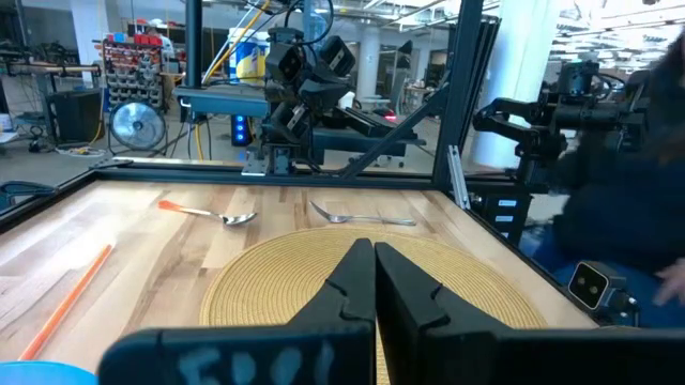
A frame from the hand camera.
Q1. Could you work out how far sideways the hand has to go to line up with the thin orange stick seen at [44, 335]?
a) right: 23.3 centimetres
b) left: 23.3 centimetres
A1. b) left: 23.3 centimetres

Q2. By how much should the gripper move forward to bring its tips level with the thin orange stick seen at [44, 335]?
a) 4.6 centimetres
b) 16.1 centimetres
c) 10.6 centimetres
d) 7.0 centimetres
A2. c) 10.6 centimetres

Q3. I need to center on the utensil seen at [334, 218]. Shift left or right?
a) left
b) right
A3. a) left

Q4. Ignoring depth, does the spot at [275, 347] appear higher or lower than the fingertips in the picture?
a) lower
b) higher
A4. a) lower

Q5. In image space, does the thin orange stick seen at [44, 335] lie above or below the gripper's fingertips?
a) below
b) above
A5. a) below

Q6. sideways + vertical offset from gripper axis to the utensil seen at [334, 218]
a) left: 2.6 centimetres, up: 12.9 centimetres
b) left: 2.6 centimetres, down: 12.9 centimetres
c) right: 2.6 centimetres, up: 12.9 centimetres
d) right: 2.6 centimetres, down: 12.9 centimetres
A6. b) left: 2.6 centimetres, down: 12.9 centimetres

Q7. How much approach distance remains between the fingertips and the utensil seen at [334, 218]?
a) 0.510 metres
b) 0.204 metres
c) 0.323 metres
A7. c) 0.323 metres

